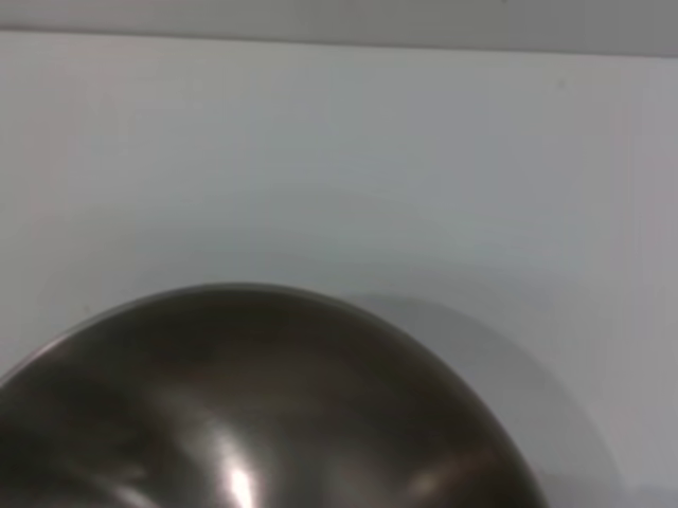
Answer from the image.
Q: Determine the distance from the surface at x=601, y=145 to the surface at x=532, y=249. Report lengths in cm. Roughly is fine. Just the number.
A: 6
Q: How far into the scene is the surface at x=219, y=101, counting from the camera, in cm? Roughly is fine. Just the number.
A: 36
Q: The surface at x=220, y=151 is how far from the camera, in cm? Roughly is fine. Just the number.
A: 34
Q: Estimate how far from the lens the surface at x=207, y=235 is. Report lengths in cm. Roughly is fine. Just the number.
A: 32
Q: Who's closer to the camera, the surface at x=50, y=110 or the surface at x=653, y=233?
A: surface at x=653, y=233
